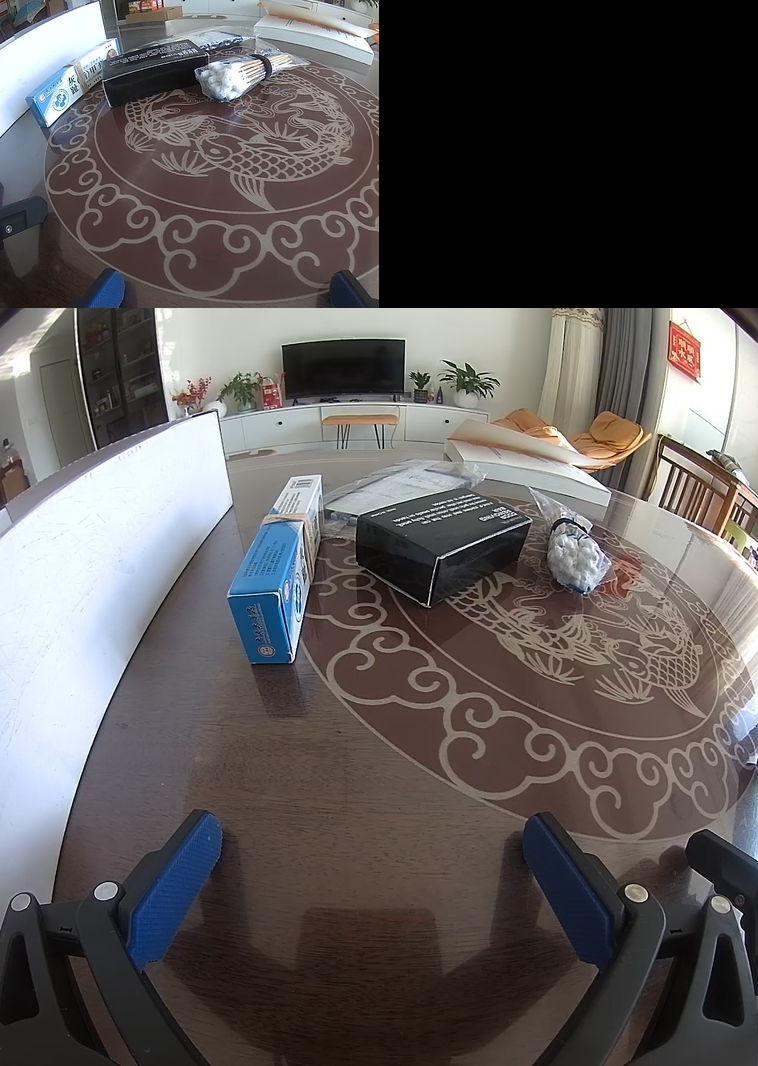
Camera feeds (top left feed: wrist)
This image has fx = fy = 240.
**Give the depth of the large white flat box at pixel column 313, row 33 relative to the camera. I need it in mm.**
326

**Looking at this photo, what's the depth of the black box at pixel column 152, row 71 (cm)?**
21.9

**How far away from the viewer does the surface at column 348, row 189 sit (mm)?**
133

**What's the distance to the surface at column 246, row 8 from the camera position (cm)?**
232.0

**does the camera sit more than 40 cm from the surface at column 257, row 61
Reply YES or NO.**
NO.

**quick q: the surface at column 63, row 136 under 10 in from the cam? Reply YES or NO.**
YES.

